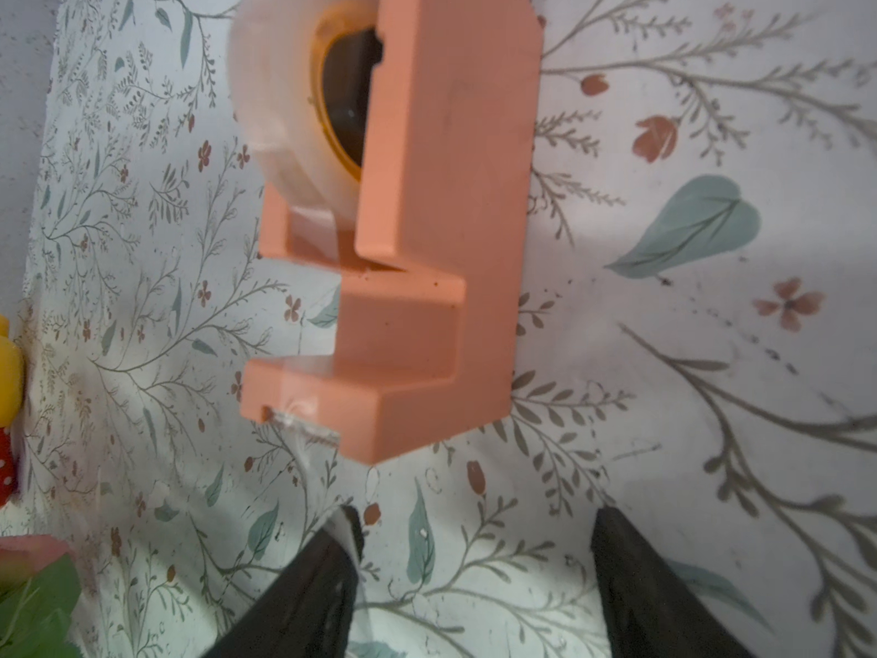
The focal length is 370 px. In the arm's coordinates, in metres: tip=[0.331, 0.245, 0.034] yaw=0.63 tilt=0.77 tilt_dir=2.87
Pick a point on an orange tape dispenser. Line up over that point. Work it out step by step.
Orange tape dispenser: at (384, 92)
Where the gripper would land: (513, 507)
Error right in the picture ≈ 0.002 m
Error up in the picture ≈ 0.086 m
Picture right, in the arm's axes = (cos(yaw), sin(yaw)) = (cos(0.63), sin(0.63)) = (0.808, 0.589)
Picture up, in the arm's axes = (-sin(yaw), cos(yaw)) = (-0.589, 0.808)
Move = error right × picture right + error up × picture up = 0.002 × (0.808, 0.589) + 0.086 × (-0.589, 0.808) = (-0.049, 0.071) m
New position = tip + move = (0.331, 0.245) + (-0.049, 0.071) = (0.282, 0.316) m
Distance to move = √((-0.049)² + 0.071²) = 0.086 m
Lined up before moving (within 0.02 m)? 0.086 ≥ 0.02, so no
